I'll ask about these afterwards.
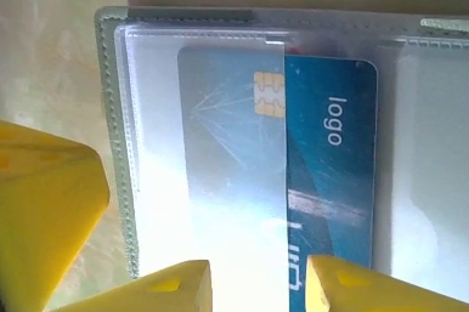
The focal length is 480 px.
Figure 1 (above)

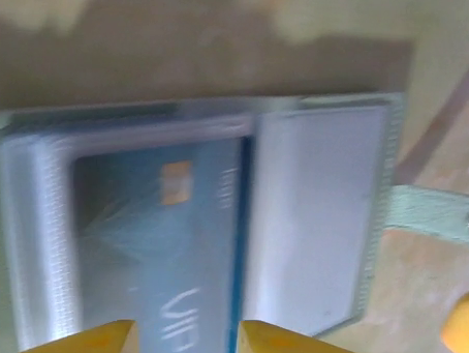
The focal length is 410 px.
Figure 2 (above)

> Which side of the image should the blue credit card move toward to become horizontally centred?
right
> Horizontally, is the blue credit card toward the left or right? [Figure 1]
right
